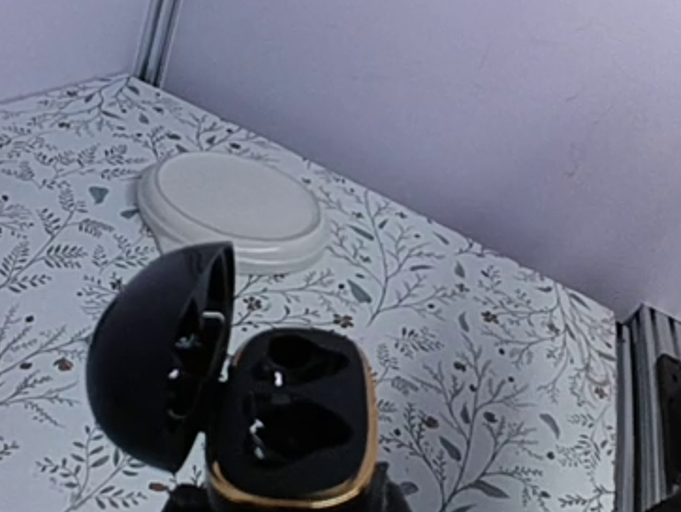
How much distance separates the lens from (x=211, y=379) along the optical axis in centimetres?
9.0

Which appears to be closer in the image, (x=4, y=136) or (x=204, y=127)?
(x=4, y=136)

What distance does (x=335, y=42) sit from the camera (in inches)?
29.72

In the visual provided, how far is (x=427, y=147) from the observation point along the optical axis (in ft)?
2.50

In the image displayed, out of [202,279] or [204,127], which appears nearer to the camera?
[202,279]

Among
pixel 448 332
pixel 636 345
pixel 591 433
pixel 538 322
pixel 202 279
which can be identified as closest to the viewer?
pixel 202 279

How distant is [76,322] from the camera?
0.41 m

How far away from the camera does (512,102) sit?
2.321 ft

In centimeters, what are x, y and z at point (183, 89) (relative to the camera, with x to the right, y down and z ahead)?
(-22.0, -23.3, 86.0)

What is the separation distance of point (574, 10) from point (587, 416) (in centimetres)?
42.5

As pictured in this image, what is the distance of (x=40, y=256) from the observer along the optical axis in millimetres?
452

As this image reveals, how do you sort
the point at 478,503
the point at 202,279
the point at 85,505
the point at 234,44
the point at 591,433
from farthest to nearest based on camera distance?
1. the point at 234,44
2. the point at 591,433
3. the point at 478,503
4. the point at 85,505
5. the point at 202,279

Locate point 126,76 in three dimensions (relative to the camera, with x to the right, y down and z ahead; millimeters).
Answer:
(-291, -243, 818)

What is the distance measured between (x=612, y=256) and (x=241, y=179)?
1.475 ft

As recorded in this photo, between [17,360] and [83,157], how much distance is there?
289mm

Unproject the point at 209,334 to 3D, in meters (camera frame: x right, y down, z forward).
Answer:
(-0.019, 0.012, 0.092)

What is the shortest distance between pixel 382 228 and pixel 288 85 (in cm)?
24.7

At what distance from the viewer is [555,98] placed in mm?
688

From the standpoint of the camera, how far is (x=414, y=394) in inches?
18.74

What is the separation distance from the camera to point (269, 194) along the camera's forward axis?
0.60 metres

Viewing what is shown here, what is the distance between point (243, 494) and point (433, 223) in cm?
67.6

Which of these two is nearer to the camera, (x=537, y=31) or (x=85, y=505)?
(x=85, y=505)

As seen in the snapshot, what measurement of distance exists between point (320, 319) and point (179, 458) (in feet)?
1.44
